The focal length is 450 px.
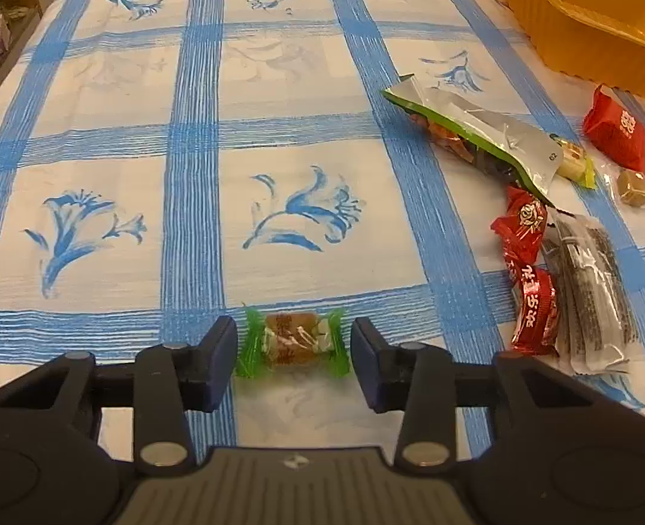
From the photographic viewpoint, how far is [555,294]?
0.188 m

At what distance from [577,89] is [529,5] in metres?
0.081

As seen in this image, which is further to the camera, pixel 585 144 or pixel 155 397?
pixel 585 144

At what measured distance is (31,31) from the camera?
2.734 ft

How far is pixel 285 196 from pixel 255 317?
0.227 ft

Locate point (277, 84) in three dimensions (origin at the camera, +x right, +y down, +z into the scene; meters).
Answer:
(-0.027, -0.110, 0.260)

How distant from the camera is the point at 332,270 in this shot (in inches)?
7.86

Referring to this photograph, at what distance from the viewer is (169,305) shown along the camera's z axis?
0.601 feet

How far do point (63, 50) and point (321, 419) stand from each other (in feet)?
1.016

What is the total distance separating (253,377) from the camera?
0.168 metres

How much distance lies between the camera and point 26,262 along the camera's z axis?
0.183 metres

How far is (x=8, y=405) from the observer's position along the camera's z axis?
67 mm

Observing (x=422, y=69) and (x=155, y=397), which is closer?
(x=155, y=397)

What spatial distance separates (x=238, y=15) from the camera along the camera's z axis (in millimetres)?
300

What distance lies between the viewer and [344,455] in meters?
0.064

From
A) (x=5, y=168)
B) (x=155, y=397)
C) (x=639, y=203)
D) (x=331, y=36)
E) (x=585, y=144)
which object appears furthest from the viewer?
(x=331, y=36)

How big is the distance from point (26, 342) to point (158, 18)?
0.262 meters

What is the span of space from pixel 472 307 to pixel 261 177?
12.1 centimetres

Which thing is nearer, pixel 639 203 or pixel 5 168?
pixel 5 168

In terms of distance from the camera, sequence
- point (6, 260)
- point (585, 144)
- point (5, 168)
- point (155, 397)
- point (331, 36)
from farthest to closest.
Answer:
point (331, 36) → point (585, 144) → point (5, 168) → point (6, 260) → point (155, 397)

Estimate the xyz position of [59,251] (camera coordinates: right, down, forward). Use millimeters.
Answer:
(-127, -3, 189)

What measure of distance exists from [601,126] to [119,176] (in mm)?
301

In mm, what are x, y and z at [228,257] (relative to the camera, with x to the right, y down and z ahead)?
(-42, -2, 198)
